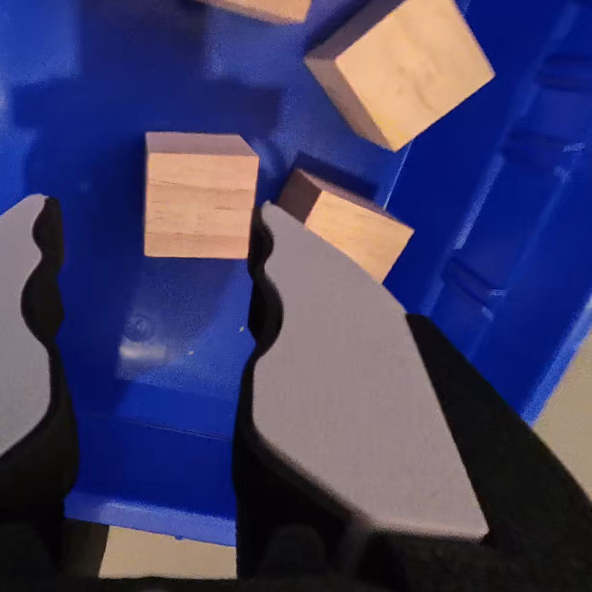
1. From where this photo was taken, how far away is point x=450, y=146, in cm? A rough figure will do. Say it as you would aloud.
Twenty-two centimetres.
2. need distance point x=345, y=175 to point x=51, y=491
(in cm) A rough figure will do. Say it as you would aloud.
Nineteen centimetres.
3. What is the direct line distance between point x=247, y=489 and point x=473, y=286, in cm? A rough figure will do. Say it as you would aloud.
Fourteen centimetres.
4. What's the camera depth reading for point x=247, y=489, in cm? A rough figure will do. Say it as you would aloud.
Eight centimetres.
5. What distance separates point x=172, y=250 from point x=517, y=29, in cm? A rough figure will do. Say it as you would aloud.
Fourteen centimetres.
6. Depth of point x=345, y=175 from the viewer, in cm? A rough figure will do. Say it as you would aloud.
Twenty-four centimetres.
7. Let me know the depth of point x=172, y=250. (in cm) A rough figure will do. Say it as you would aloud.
Nineteen centimetres.
